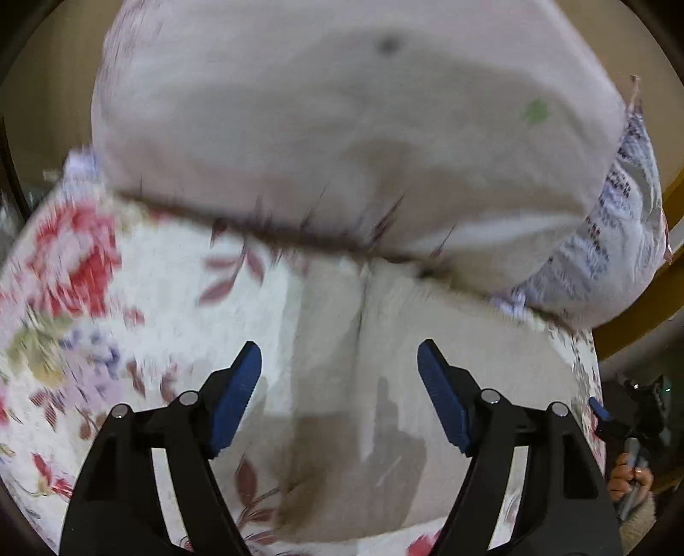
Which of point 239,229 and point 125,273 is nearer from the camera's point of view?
point 125,273

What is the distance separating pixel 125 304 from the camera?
0.166 metres

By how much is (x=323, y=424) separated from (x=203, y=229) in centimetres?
20.9

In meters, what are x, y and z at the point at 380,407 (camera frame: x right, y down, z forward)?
(0.036, 0.108, 0.208)

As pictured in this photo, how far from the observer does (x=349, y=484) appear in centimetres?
16.1

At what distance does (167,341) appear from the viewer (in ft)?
0.557

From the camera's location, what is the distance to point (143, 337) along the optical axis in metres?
0.162

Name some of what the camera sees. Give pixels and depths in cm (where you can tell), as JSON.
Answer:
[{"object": "small white garment", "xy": [411, 342], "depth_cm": 25.5}, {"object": "floral bedspread", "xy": [86, 300]}]

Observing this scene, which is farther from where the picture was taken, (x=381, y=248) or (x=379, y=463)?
(x=381, y=248)

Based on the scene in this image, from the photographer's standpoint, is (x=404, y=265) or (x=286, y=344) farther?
(x=404, y=265)

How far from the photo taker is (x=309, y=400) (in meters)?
0.191

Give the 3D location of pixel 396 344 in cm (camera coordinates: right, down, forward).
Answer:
(5.6, 6.0, 24.8)

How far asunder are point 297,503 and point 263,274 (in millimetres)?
197

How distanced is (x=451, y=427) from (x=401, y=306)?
0.201 metres

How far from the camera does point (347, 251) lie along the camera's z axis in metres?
0.280

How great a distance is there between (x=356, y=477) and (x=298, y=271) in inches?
7.51

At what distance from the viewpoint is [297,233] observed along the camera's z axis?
0.268 meters

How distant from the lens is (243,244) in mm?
240
